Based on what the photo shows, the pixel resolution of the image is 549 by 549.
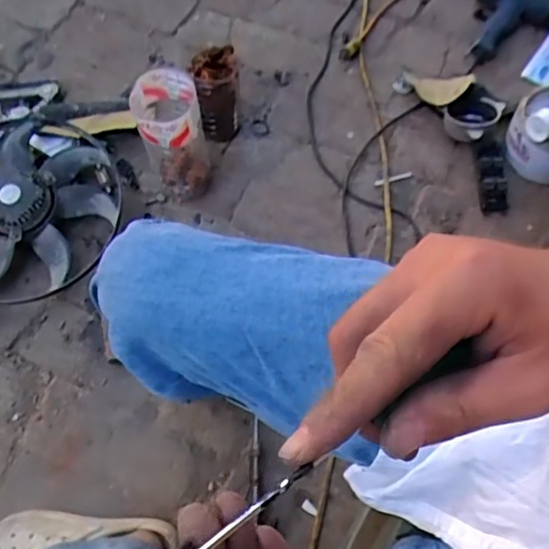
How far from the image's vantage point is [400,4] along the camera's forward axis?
4.165ft

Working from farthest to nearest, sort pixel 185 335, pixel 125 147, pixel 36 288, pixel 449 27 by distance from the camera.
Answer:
pixel 449 27 → pixel 125 147 → pixel 36 288 → pixel 185 335

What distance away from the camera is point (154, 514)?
33.67 inches

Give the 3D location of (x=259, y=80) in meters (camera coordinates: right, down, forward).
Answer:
(-0.031, -0.393, 1.187)

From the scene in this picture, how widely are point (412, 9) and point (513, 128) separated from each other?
1.294ft

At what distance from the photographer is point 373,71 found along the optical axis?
1.195 m

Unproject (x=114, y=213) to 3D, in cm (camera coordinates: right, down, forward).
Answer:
(-28.1, -10.7, 102.5)

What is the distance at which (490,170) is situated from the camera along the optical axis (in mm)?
1045

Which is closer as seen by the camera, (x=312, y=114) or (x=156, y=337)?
(x=156, y=337)

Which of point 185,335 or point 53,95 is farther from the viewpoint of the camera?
point 53,95

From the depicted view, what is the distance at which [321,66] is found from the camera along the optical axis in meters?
1.198

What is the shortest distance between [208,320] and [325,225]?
0.653 m

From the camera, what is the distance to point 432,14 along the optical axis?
1.252 m

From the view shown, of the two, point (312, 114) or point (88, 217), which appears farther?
point (312, 114)

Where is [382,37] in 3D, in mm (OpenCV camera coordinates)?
(228, -500, 1234)

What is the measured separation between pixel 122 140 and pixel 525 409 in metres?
1.026

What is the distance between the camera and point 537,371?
20.5 cm

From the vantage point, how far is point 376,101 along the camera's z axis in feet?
3.799

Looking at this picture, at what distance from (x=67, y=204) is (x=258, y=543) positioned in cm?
94.8

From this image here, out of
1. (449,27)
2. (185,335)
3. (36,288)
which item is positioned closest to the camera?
(185,335)

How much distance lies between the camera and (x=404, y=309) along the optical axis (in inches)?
7.74

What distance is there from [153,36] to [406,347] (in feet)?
4.025

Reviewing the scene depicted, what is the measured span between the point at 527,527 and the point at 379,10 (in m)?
1.193
